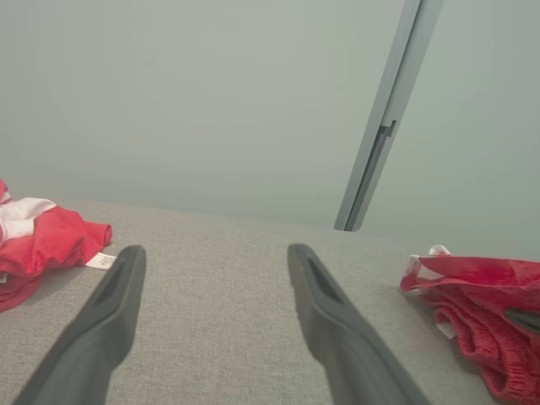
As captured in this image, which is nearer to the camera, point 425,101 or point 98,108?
point 98,108

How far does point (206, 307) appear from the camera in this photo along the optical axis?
0.974 feet

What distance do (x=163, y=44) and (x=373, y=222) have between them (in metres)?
0.596

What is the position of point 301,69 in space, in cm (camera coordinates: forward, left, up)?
(70.9, -5.6, 24.9)

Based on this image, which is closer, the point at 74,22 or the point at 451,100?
the point at 74,22

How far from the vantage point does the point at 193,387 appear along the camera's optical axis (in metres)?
0.225

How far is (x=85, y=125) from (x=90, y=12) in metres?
0.195

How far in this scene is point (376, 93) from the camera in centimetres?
75.6

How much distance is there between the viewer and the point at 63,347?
0.063m

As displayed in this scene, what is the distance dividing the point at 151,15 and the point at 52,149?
31.4cm

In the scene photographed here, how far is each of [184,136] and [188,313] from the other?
0.489 meters

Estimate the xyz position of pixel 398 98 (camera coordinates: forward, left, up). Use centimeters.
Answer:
(77.8, -25.6, 20.8)

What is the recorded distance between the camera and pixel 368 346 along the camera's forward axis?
0.233ft

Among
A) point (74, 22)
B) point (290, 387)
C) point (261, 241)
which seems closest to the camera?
point (290, 387)

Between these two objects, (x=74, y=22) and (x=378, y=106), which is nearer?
(x=74, y=22)

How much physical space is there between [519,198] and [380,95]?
43.5 centimetres

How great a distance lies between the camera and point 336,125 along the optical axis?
2.507ft

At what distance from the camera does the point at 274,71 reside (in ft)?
2.295

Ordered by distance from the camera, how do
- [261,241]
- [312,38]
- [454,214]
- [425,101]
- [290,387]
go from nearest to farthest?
[290,387], [261,241], [312,38], [425,101], [454,214]

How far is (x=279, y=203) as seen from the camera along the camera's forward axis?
80.5cm

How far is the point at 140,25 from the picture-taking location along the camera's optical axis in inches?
24.49

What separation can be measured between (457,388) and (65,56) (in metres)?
0.730

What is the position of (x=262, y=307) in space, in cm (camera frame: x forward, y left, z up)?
(31.3, 0.7, -9.3)
